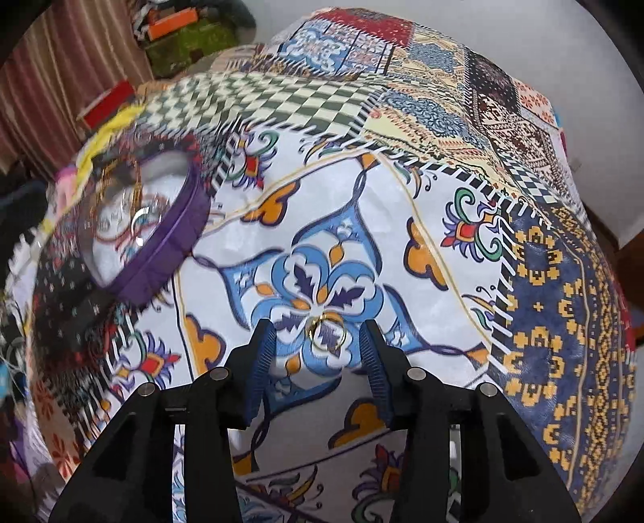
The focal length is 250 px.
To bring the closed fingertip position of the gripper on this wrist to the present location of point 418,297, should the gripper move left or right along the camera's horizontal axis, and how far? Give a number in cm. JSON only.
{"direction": "right", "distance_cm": 5.2}

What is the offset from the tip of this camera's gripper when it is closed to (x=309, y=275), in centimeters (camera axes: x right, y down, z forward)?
(-0.3, -3.2, 0.1)

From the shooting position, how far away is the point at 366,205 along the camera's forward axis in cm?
12.9

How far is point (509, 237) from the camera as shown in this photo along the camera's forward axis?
120 millimetres

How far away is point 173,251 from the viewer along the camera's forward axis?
12.8cm

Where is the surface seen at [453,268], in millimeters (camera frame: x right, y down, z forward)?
(75, 1, 120)

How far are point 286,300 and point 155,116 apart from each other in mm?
244

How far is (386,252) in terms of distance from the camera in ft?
0.41

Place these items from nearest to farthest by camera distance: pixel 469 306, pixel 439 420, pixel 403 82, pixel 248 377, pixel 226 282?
1. pixel 439 420
2. pixel 248 377
3. pixel 469 306
4. pixel 226 282
5. pixel 403 82

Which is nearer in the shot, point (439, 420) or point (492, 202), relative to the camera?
point (439, 420)

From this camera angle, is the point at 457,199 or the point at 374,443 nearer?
the point at 374,443

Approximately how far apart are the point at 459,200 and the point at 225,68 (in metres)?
0.97

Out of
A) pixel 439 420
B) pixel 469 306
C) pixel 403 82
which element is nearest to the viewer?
pixel 439 420

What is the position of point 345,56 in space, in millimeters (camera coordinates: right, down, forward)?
(63, -416, 361)

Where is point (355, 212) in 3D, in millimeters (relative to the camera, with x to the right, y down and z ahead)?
(22, -29, 130)

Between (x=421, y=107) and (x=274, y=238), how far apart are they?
198mm

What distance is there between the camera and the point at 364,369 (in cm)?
11.3

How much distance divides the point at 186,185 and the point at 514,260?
198mm

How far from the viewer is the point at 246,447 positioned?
0.09 meters

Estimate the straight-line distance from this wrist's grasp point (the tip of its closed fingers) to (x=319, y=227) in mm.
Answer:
57

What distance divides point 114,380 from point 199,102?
0.26m

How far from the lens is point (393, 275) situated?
0.12m

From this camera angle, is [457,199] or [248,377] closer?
[248,377]

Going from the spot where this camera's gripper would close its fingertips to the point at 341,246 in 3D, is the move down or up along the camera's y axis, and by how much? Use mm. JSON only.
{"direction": "up", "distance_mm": 47}

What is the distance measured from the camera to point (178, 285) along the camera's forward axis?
132 millimetres

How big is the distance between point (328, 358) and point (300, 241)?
0.206 feet

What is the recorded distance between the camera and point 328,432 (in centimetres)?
9.7
